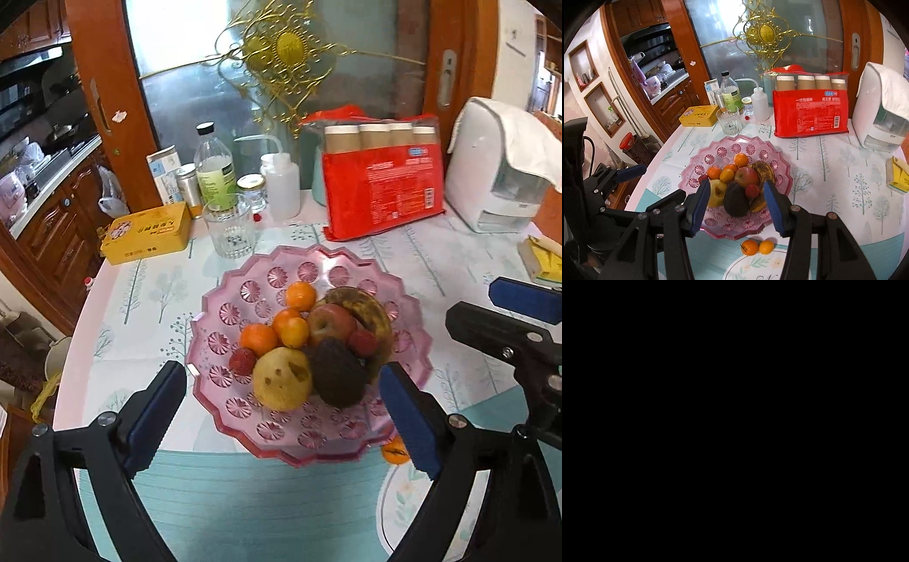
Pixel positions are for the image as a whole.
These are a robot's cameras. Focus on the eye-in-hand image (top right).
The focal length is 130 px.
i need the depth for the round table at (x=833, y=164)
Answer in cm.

Measured from the camera, the round table at (x=833, y=164) is 32.1 centimetres away.

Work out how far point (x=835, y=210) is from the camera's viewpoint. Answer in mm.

The distance between the lens and point (x=835, y=210) is 239 millimetres.

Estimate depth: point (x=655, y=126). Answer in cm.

The camera is separated from point (x=655, y=126) by 112.8 centimetres.

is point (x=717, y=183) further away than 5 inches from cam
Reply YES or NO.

YES.

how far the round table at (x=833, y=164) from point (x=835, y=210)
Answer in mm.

The actual distance between the round table at (x=833, y=164) and point (x=835, y=210) is close to 144 millimetres.

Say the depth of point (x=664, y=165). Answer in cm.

The z-distance from the camera to point (x=664, y=165) is 46.9 centimetres.

